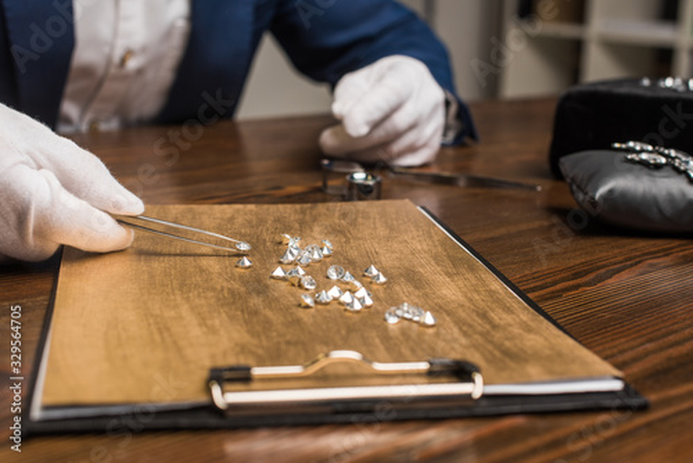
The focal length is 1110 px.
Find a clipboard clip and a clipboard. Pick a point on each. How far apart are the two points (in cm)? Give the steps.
Clipboard clip: at (352, 392), depth ≈ 43.5 cm
Clipboard: at (288, 351), depth ≈ 45.7 cm
Offset across the image ≈ 3.0 cm
Depth offset = 45.7 − 43.5 = 2.2 cm
Distance = √(offset across the image² + depth offset²) = √(3.0² + 2.2²) = 3.7 cm
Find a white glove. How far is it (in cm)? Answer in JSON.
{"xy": [387, 114], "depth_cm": 76.8}
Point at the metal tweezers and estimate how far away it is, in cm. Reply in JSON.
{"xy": [186, 228], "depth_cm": 58.3}
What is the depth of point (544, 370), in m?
0.448
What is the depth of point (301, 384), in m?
0.439
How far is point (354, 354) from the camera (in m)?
0.447
